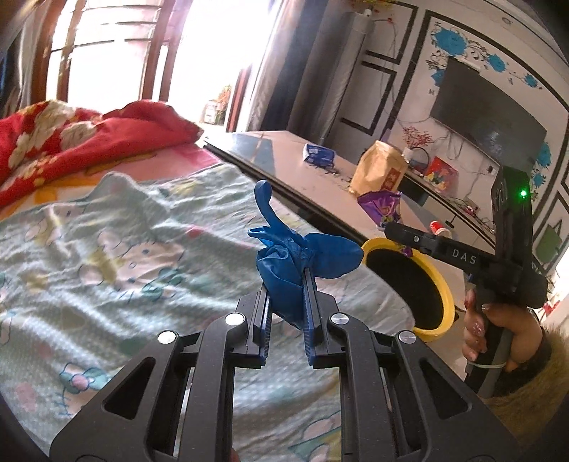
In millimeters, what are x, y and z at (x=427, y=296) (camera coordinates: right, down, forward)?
(359, 175, 446)

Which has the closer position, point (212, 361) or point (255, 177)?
point (212, 361)

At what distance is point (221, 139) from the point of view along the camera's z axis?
38.65 inches

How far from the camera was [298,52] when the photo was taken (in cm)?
144.3

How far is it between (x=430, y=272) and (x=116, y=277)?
2.011ft

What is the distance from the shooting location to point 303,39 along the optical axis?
1374 mm

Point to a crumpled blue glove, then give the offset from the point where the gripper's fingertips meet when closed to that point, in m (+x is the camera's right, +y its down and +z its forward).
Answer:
(287, 263), offset (0.002, -0.016, -0.019)

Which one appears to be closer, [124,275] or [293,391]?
[293,391]

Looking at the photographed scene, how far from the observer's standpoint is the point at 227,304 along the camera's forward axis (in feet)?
0.634

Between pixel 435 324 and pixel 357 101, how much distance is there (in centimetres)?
234.3

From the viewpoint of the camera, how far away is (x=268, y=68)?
1.409 metres

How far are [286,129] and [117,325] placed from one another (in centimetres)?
215.7

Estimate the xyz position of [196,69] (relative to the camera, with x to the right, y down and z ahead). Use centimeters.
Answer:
(-95.3, -169.9, 178.0)

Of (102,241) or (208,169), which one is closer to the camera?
(102,241)

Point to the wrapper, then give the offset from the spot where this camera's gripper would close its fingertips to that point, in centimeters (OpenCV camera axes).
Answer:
(382, 208), offset (10.2, -5.4, 8.1)

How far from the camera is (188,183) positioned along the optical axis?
1.046ft

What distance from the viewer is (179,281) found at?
0.650 ft

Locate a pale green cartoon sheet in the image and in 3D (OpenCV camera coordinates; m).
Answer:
[106, 248], at (-0.201, 0.025, 0.186)

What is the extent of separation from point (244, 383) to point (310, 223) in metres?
0.631

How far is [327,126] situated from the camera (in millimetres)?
2052
